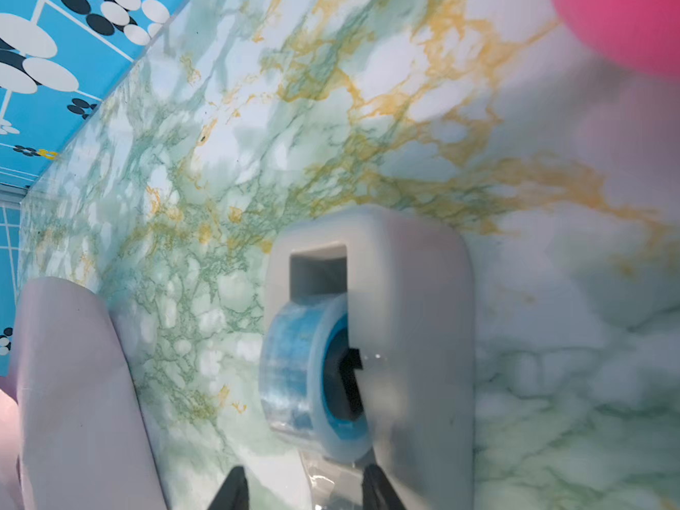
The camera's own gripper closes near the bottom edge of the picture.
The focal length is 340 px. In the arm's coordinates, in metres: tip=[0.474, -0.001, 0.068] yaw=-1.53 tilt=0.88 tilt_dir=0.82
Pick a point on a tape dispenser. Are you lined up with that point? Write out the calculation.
Tape dispenser: at (422, 308)
Where the gripper would land, going straight down: (392, 435)
Error right in the picture: about 0.029 m
Error up in the picture: about 0.044 m
Picture right, in the arm's axes = (cos(yaw), sin(yaw)) = (cos(-1.53), sin(-1.53)) = (0.041, -0.999)
Picture up, in the arm's axes = (-sin(yaw), cos(yaw)) = (0.999, 0.041)
Move = error right * picture right + error up * picture up = 0.029 * (0.041, -0.999) + 0.044 * (0.999, 0.041) = (0.045, -0.027) m
Goal = tip + move = (0.474, -0.001) + (0.045, -0.027) = (0.519, -0.028) m
Length of the move = sqrt(0.045^2 + (-0.027)^2) = 0.052 m
Lined up (within 0.02 m)? 0.052 >= 0.02, so no
